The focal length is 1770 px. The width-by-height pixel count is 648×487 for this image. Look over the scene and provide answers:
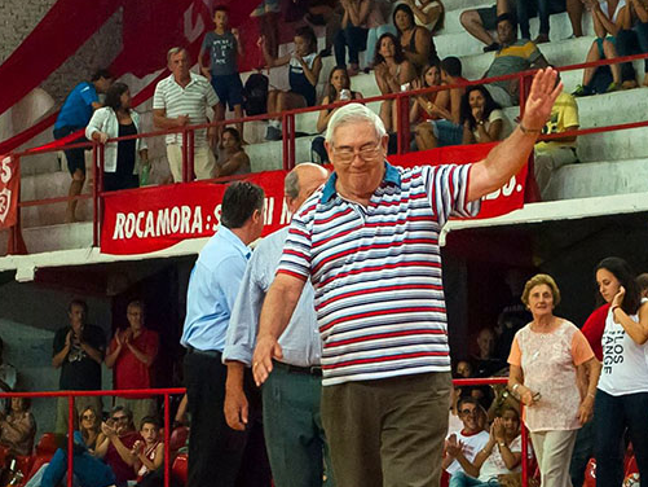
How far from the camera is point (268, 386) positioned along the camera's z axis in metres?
6.80

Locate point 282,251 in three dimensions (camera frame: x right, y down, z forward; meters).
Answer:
(-0.15, 0.03, 6.23)

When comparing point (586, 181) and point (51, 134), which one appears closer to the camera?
point (586, 181)

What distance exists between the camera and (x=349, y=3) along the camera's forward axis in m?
19.7

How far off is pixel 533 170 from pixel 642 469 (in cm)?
405

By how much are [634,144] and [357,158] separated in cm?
994

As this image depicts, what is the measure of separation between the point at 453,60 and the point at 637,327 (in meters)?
6.83

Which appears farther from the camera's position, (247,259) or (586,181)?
(586,181)

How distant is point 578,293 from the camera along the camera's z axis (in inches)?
666

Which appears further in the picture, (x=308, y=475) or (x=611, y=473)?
(x=611, y=473)

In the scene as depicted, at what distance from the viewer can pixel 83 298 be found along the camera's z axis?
1994 cm

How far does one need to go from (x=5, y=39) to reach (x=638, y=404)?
15191 millimetres

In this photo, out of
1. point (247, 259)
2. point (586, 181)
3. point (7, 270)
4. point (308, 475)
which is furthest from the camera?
point (7, 270)

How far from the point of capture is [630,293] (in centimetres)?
1097

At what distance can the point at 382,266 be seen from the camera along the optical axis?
18.4 feet

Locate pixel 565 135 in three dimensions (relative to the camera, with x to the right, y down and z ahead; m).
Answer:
(1.95, -0.87, 14.38)

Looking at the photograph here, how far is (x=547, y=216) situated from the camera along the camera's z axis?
1422 cm

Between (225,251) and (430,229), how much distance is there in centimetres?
248

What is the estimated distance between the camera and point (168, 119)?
19.0 meters

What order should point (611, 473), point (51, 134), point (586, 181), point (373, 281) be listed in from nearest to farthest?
point (373, 281)
point (611, 473)
point (586, 181)
point (51, 134)

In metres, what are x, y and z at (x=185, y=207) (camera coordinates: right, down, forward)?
(-1.27, -0.33, 16.31)

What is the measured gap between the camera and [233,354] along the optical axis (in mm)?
6997

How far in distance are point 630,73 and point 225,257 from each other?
29.0ft
